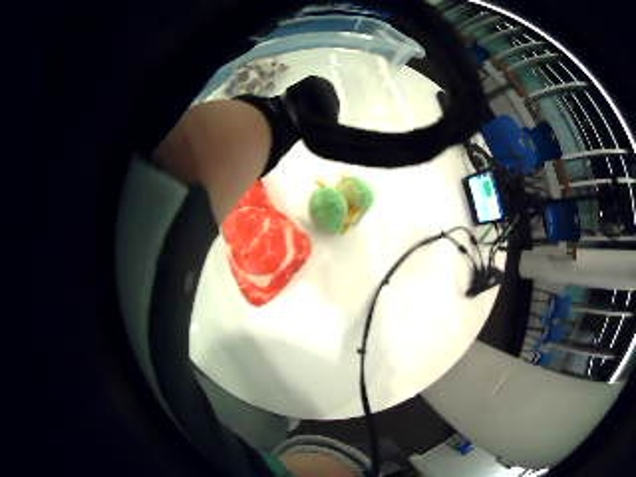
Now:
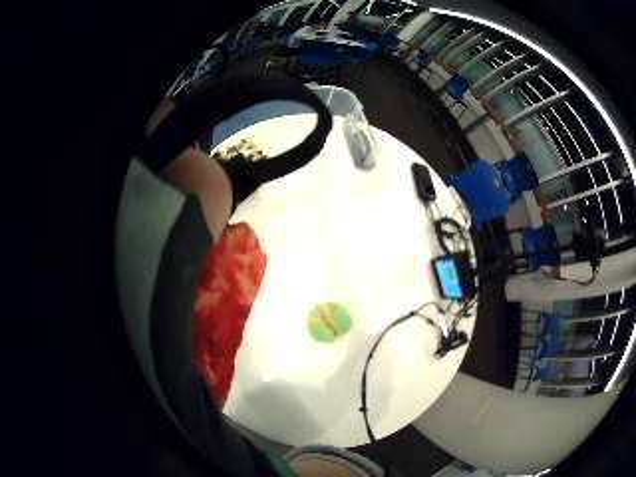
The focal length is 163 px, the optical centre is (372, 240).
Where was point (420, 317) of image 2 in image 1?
[451, 241]
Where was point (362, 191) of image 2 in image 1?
[389, 104]
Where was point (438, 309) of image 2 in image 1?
[470, 237]
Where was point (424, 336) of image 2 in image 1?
[455, 267]
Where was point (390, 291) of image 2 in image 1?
[422, 197]
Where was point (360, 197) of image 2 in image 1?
[388, 108]
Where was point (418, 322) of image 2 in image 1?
[449, 248]
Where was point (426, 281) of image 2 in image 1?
[458, 199]
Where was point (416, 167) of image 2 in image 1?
[441, 99]
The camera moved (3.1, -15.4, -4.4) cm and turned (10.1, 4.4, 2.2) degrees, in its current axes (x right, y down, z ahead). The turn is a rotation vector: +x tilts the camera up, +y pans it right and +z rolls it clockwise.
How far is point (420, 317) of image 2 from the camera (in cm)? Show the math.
Match in image 1: (451, 241)
Lens distortion: too large to triangulate
Depth ≈ 39.3 cm
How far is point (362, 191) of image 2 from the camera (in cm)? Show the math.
Match in image 1: (389, 104)
Lens distortion: too large to triangulate
Depth ≈ 41.4 cm
